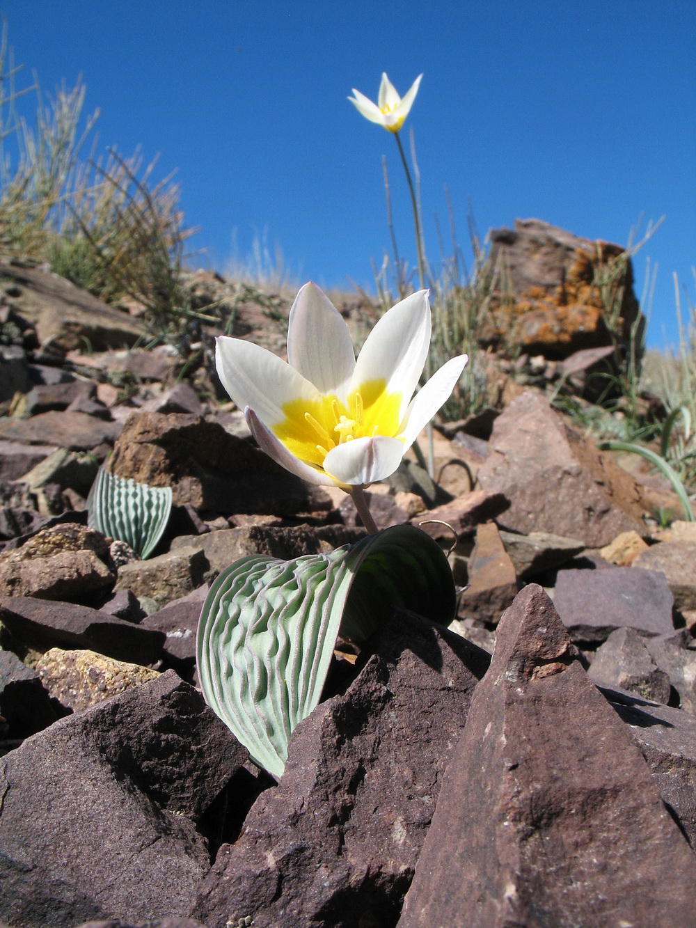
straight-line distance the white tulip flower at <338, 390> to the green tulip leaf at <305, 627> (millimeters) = 77
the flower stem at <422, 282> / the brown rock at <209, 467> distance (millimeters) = 148
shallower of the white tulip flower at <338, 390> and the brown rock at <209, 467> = white tulip flower
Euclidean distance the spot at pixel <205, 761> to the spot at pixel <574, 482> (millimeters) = 280
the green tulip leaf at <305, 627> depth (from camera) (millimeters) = 248
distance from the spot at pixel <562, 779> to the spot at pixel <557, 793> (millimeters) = 4
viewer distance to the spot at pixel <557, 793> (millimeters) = 216
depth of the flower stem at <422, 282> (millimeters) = 489
